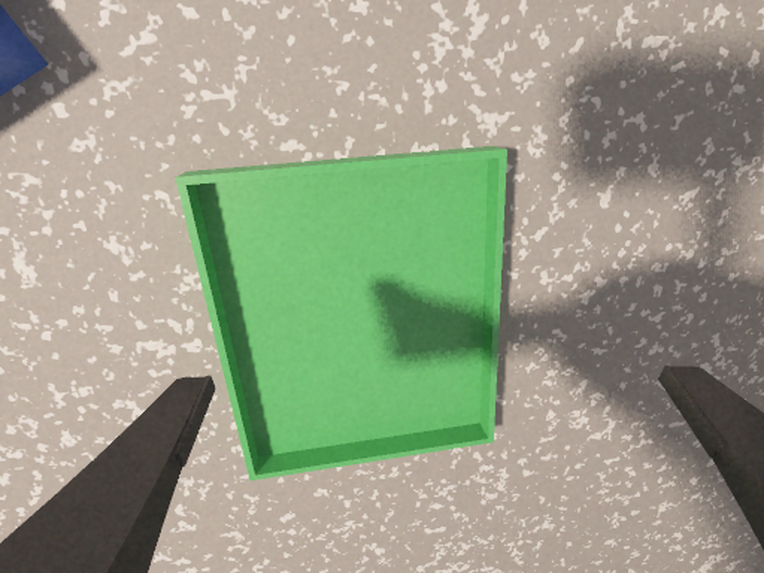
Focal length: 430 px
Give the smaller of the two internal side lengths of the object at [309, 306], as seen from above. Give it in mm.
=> 116 millimetres
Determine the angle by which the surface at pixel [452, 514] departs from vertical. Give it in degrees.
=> 90°
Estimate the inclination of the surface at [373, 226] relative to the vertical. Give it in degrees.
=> 90°
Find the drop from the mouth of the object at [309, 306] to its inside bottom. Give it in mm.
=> 12 millimetres
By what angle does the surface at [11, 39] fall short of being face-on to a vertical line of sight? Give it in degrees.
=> 90°
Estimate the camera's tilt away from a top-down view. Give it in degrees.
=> 24°
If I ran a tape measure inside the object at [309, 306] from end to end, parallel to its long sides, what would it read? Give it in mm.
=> 137 millimetres
